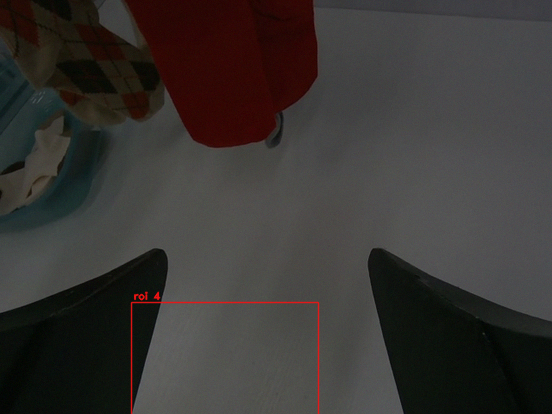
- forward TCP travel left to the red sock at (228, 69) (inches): 6.5
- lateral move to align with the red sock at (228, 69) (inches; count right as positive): -1.2
